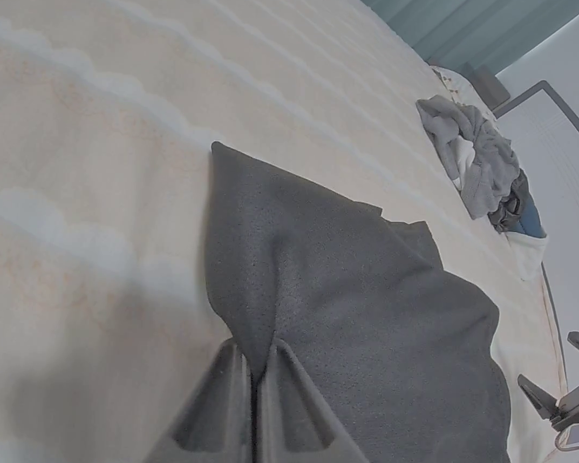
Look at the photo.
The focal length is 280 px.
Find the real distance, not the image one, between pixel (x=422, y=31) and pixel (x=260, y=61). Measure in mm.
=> around 1595 millimeters
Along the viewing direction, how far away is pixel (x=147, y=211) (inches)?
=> around 4.1 inches
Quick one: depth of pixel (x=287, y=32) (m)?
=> around 0.260 meters
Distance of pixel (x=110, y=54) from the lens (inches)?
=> around 4.5 inches
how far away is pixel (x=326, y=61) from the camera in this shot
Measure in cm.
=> around 28.8 centimeters
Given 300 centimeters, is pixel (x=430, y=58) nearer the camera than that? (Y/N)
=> Y
